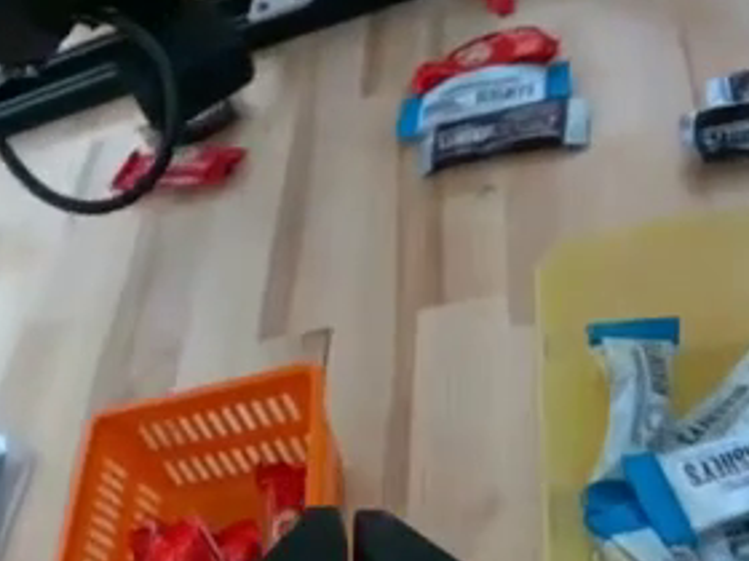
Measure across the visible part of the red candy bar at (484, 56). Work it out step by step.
Physical size: about 7.9 cm
Edge pixels: (417, 74), (554, 39)
Apparent size = sqrt((554 - 417)^2 + (74 - 39)^2) = 141 px
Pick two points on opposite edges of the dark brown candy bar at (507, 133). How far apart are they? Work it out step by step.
Physical size: about 8.6 cm
Edge pixels: (420, 149), (586, 119)
Apparent size = sqrt((586 - 420)^2 + (149 - 119)^2) = 169 px
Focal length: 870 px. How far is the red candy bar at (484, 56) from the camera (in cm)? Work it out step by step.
Depth = focal length * physical size / apparent size = 870 * 7.9 / 141 = 48.7 cm
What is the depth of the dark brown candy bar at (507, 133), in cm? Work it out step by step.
Depth = focal length * physical size / apparent size = 870 * 8.6 / 169 = 44.3 cm
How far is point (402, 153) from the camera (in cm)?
49.5
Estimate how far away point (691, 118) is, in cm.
39.2
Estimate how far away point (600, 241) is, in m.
0.315
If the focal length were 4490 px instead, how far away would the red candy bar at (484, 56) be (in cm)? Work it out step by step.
Depth = focal length * physical size / apparent size = 4490 * 7.9 / 141 = 251.6 cm
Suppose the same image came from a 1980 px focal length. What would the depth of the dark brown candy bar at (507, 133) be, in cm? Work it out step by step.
Depth = focal length * physical size / apparent size = 1980 * 8.6 / 169 = 100.8 cm
